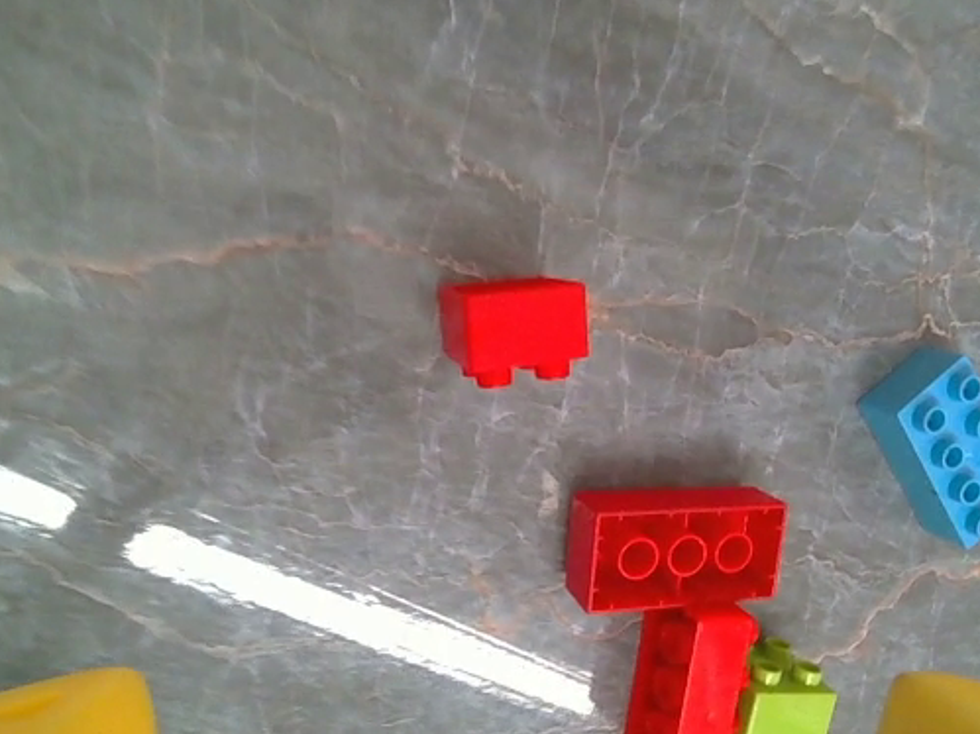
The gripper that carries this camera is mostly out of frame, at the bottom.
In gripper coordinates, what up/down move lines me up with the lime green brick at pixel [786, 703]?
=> It's 11.4 cm down in the gripper's frame.
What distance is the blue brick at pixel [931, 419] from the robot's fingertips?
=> Around 21.1 cm, I'd say.
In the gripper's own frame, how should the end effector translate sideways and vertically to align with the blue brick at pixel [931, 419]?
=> Move 13.5 cm right and 3.6 cm down.
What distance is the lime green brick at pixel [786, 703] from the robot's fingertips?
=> Around 18.1 cm, I'd say.
